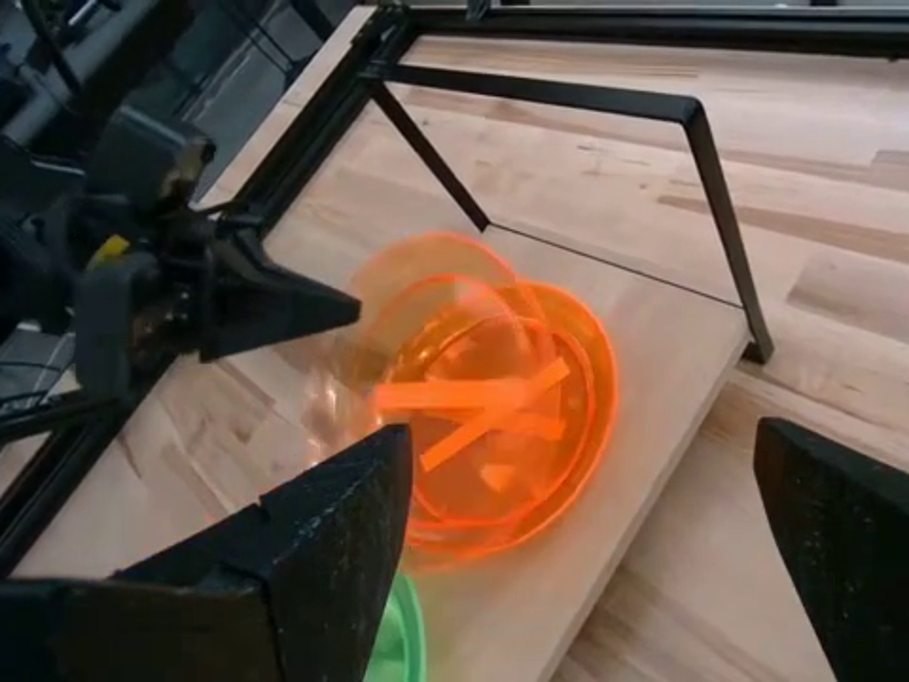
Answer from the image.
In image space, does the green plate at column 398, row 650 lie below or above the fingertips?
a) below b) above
a
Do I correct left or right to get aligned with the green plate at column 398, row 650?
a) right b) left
b
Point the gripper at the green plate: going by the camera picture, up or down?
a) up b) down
b
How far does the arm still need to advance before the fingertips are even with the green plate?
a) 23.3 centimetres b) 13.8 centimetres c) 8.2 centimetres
b
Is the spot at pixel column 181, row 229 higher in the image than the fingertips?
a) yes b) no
a
